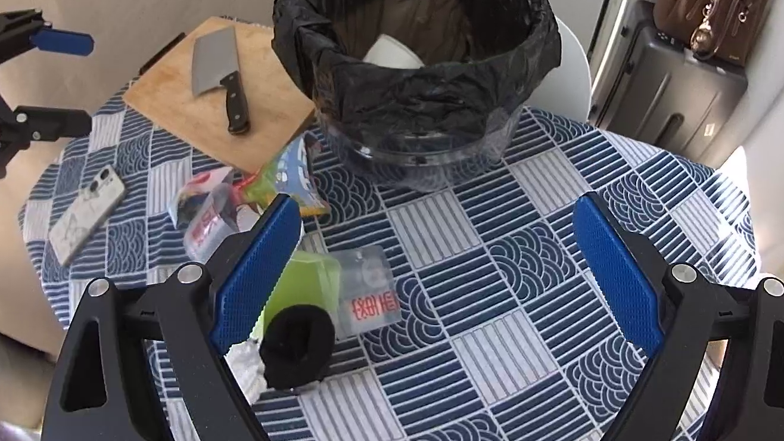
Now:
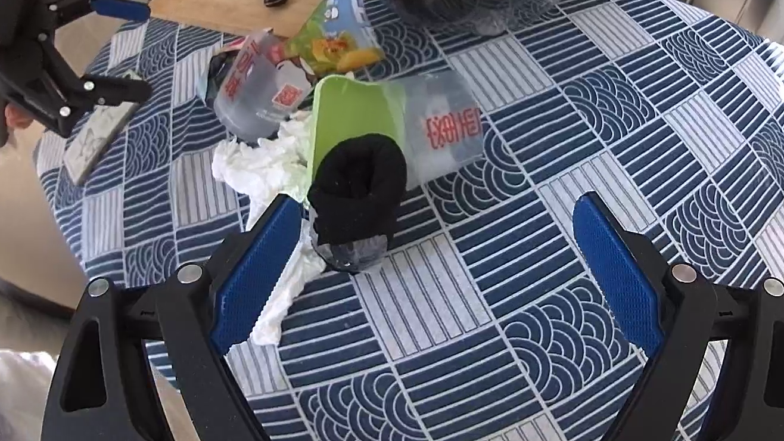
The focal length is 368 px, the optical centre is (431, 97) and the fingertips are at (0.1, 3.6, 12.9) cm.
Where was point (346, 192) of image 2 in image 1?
[288, 353]
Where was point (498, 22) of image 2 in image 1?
[438, 180]
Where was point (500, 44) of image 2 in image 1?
[438, 200]
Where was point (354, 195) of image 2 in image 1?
[294, 355]
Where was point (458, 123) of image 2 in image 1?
[378, 302]
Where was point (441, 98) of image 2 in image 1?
[369, 272]
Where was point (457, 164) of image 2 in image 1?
[380, 325]
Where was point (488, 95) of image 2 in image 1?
[419, 252]
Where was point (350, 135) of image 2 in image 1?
[292, 303]
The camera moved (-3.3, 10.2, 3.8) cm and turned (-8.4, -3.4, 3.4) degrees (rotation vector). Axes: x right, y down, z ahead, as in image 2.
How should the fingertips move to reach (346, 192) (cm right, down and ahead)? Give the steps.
In image 1: (288, 353)
Lens distortion: too large to triangulate
Depth by eye ≈ 19.3 cm
Right of the camera ≈ -4.7 cm
Down from the camera ≈ 5.2 cm
From the fingertips = (right, down, depth) - fingertips = (-4.7, 5.2, 19.3) - (0.1, 3.6, 12.9) = (-4.8, 1.6, 6.4) cm
If I closed now, would that point be between the fingertips? no
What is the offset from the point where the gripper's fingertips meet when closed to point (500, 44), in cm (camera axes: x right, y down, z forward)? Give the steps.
In image 1: (438, 200)
Lens distortion: small
With the camera's turn undone = (438, 200) rotated by (8.4, 3.4, -3.4) degrees = (464, 143)
Disparity in y = 143 - 44 = 99 px
Pixels from centre = 143 - 97 = 46 px
Depth = (focal length × move down - pixels from centre × move ahead) / disparity = (368 × 10.2 - 46 × 3.8) / 99 = (3753.6 - 174.8) / 99 = 3578.8 / 99 = 36.1 cm
Right of the camera = (x - centre x) × depth / focal length = (500 - 431) × 36.1 / 368 = 6.8 cm
Down from the camera = (y - centre y) × depth / focal length = (44 - 97) × 36.1 / 368 = -5.2 cm
From the fingertips = (right, down, depth) - fingertips = (6.8, -5.2, 36.1) - (0.1, 3.6, 12.9) = (6.7, -8.8, 23.2) cm
If I closed now, would that point be between the fingertips? no
